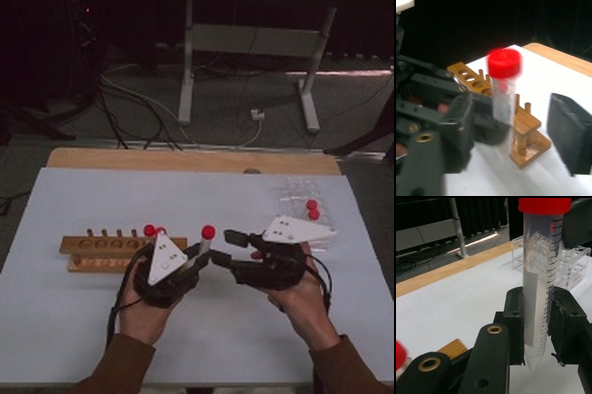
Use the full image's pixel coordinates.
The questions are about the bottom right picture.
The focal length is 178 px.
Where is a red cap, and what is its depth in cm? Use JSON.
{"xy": [544, 205], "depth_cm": 6.4}
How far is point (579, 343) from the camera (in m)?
0.073
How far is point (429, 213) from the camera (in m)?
1.833
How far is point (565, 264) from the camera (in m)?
0.344
